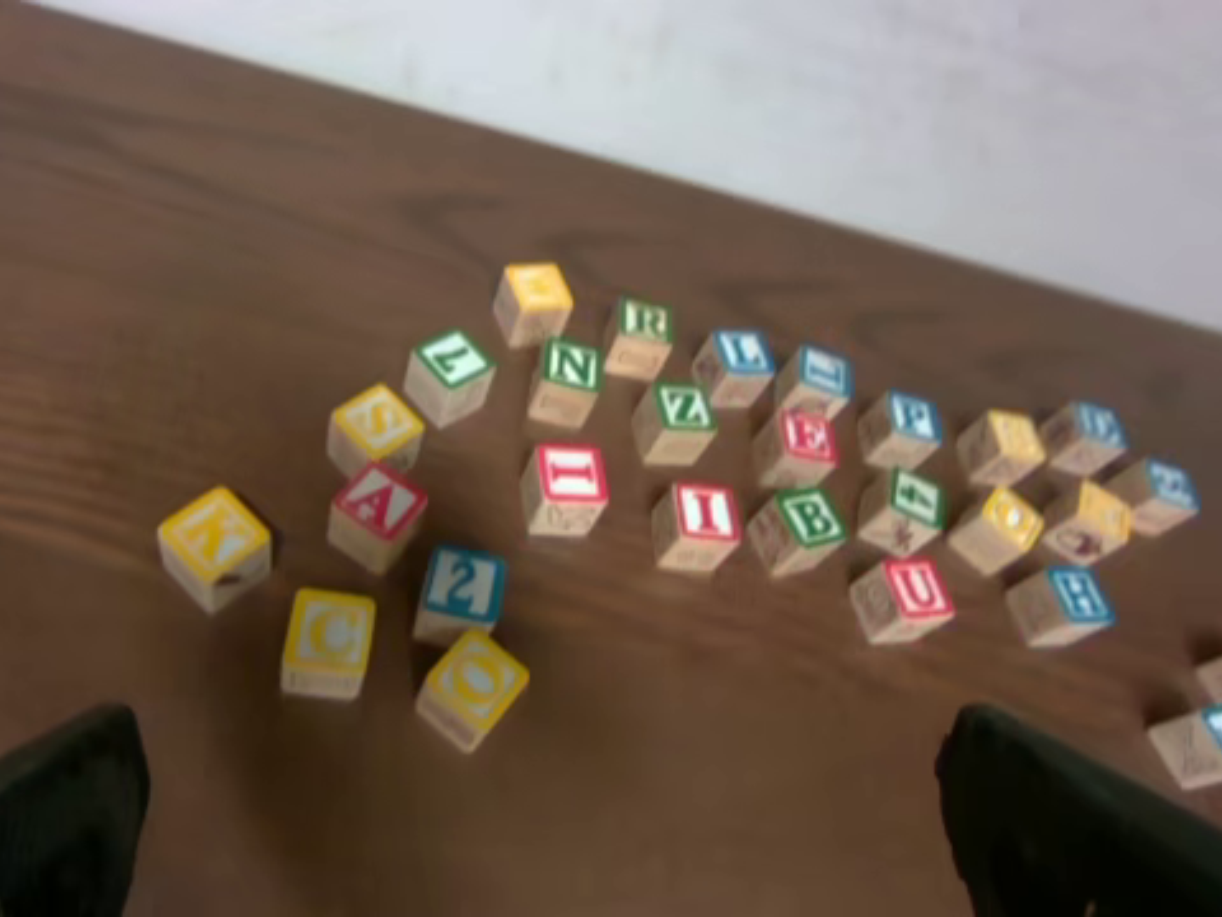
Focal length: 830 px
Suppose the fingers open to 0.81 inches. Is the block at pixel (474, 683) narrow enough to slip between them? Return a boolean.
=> false
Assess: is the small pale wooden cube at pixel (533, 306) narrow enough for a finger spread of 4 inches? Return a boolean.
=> true
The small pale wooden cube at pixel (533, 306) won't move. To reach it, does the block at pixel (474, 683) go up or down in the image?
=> up
